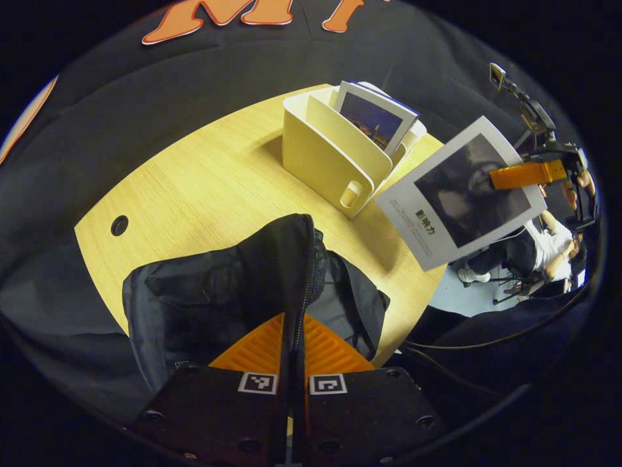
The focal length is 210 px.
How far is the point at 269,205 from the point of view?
41.1cm

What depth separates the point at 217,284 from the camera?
29.6cm

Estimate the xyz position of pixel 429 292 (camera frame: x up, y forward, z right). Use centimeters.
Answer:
(-14.7, 40.1, 27.3)

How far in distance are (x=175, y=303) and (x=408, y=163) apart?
70.9 centimetres

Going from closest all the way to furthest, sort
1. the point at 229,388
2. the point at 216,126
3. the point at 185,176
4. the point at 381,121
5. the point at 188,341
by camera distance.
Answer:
the point at 229,388 < the point at 188,341 < the point at 381,121 < the point at 185,176 < the point at 216,126

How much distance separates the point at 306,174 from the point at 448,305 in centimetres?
139.6

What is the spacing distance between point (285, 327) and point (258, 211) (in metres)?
0.32

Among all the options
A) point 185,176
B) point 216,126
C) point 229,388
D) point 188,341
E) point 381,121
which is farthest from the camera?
point 216,126

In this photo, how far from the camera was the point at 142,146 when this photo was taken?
0.35m

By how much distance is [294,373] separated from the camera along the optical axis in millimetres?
74

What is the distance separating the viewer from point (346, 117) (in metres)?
0.37

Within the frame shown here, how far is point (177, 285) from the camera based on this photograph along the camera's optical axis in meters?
0.27

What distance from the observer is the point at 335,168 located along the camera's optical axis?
1.114ft

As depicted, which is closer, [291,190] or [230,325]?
[230,325]

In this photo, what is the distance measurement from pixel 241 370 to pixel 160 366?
0.30 meters

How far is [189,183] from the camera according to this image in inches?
15.80

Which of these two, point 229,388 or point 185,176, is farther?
point 185,176

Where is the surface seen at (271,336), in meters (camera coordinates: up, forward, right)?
(-0.066, 0.103, -0.021)

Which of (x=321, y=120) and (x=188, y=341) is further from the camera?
(x=321, y=120)

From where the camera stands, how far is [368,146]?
0.34 metres

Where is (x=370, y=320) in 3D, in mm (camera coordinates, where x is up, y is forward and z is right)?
(-167, 319, 107)

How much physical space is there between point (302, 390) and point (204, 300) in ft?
0.91

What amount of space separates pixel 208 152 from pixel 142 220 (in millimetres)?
255
